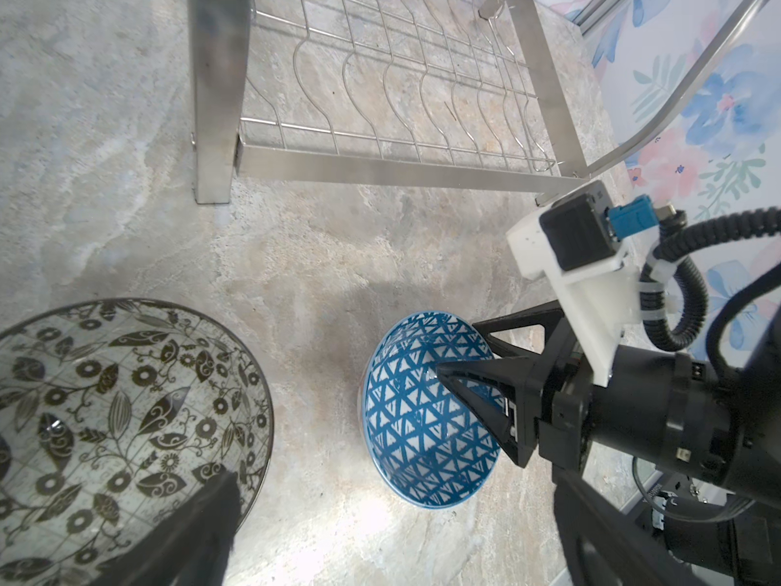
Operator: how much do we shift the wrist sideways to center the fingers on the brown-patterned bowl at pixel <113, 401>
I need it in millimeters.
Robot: left by 148 millimeters
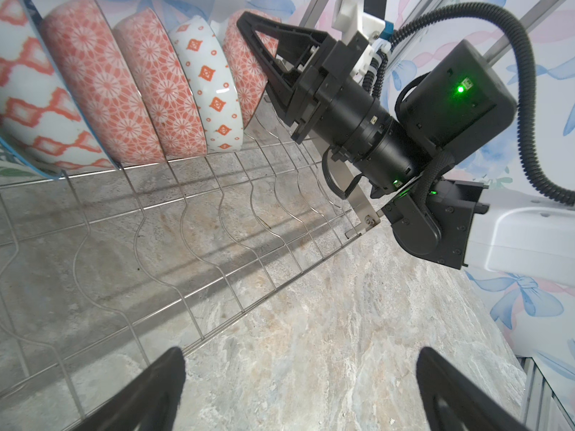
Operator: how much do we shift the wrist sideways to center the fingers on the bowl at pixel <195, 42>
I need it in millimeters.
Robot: left by 86 millimeters
